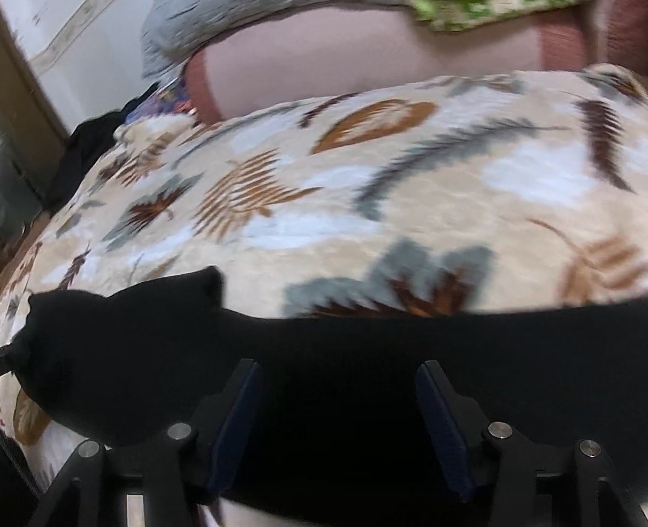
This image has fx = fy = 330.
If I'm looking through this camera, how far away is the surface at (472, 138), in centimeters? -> 30
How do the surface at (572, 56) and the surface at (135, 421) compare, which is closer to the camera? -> surface at (135, 421)
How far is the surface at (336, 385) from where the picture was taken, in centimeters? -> 17
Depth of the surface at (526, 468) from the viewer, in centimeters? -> 6
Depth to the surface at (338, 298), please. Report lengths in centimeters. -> 22
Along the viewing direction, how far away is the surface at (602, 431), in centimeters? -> 10
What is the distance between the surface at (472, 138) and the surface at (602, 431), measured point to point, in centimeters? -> 29
